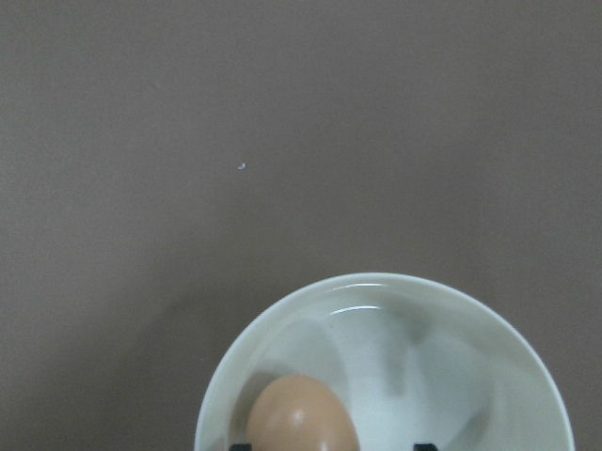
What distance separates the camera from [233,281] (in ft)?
0.614

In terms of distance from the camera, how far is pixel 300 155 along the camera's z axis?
0.187 m

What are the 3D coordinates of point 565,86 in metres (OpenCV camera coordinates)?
(0.110, -0.059, 0.182)

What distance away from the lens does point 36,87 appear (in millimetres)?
194

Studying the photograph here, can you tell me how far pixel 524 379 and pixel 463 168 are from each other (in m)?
0.086

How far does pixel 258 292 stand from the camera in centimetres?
18.6

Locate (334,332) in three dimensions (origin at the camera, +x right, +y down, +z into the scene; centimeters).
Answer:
(1.4, 4.3, 18.1)

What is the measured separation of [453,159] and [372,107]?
4.1 centimetres

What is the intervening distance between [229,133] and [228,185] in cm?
2.2

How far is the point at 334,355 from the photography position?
0.180 m

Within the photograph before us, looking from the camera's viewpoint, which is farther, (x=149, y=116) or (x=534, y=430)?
(x=149, y=116)

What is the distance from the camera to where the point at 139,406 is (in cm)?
18.7

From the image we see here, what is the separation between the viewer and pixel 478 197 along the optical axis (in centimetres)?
18.2

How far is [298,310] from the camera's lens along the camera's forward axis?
6.98 inches

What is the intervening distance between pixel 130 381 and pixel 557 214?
0.192 meters

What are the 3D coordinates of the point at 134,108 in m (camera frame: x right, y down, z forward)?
(-0.073, -0.052, 0.191)

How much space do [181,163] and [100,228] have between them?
1.78 inches

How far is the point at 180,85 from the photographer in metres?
0.191

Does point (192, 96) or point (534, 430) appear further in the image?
point (192, 96)

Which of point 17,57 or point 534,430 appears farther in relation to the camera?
point 17,57

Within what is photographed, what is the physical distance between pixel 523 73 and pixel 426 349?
0.122 meters
